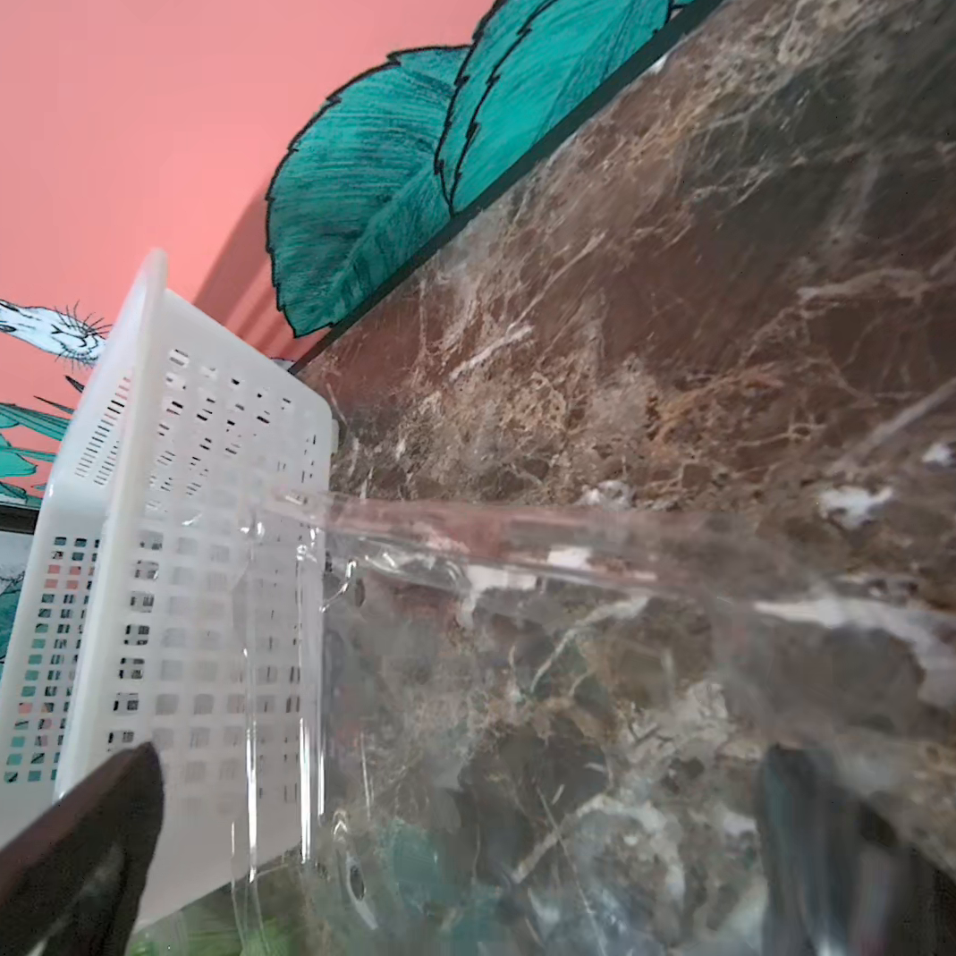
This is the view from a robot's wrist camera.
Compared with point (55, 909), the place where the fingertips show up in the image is higher.
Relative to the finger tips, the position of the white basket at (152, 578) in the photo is higher.
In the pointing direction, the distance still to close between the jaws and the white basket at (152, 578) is 11.0 centimeters.
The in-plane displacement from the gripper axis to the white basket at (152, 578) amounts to 10.9 centimeters left and 5.3 centimeters down.
